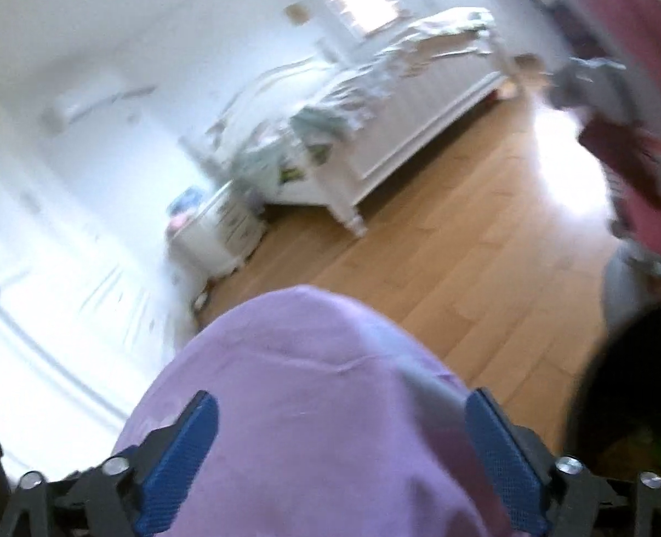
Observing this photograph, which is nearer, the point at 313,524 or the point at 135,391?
the point at 313,524

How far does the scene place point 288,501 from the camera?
20.5cm

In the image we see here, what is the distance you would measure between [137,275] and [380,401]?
90.87 inches

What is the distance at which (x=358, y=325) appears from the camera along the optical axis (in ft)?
1.030

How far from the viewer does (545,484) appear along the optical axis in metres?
0.056

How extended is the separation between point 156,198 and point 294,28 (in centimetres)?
259.7

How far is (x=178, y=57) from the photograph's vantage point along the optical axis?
2.933 m

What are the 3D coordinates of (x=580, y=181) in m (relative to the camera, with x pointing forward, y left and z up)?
(1.056, -0.989, 0.381)

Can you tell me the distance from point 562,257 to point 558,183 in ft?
1.483

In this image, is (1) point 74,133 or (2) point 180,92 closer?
(1) point 74,133

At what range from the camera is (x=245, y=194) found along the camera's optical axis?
10.255 ft

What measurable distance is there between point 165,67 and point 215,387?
382.5 cm

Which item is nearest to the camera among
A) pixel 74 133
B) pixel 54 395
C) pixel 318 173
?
pixel 54 395

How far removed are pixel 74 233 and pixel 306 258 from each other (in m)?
1.442

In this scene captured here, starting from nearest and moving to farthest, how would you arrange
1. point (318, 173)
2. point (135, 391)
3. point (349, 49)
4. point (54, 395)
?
point (54, 395) < point (135, 391) < point (318, 173) < point (349, 49)

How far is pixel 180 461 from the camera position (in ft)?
0.256

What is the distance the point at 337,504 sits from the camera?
18.0cm

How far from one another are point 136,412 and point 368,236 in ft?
4.775

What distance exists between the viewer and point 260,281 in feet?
7.536

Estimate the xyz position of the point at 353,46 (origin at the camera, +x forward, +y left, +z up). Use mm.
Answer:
(3603, -264, 2807)

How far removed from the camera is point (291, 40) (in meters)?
3.388

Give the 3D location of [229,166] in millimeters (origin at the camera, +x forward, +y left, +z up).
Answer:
(3385, 1059, 1095)

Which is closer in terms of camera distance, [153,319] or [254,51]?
[153,319]
